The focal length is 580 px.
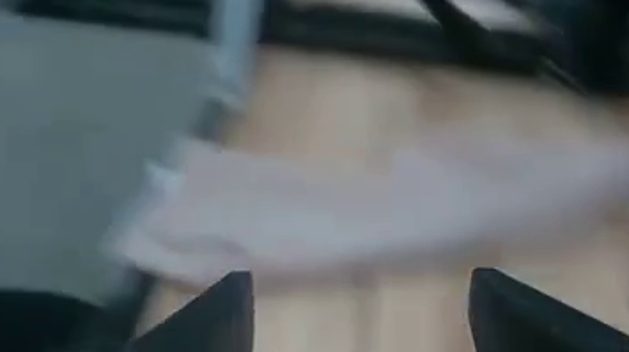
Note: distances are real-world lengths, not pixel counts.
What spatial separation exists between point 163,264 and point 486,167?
0.266 meters

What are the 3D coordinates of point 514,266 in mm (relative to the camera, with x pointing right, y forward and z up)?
(145, 415, -66)

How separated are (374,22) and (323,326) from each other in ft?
1.271

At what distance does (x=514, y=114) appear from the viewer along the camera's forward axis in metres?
0.559

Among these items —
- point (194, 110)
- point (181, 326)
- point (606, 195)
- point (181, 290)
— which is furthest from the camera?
point (194, 110)

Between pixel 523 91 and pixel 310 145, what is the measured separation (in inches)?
9.53

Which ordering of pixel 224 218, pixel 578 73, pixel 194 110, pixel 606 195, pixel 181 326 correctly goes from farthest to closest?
1. pixel 578 73
2. pixel 194 110
3. pixel 606 195
4. pixel 224 218
5. pixel 181 326

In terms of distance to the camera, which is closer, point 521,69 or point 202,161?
point 202,161

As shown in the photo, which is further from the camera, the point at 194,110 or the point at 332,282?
the point at 194,110

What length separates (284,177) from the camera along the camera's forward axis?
45.3 centimetres

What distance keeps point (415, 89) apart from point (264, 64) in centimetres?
15.5

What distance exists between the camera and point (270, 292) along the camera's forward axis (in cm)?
38.2

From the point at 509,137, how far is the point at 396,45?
0.519 feet

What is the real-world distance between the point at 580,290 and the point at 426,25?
1.138 feet

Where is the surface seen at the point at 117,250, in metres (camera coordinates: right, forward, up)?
(-0.137, 0.397, -0.052)

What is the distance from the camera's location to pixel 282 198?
43.4cm

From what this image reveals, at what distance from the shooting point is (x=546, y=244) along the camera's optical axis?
43.4cm

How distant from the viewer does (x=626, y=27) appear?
56.2 cm

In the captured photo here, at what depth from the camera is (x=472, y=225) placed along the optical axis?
0.414m

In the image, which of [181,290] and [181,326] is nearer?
[181,326]

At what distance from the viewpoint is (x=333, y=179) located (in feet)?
1.517

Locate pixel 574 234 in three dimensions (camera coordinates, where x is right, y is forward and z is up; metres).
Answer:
(0.201, 0.444, -0.045)

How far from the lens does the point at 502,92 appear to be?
23.00 inches
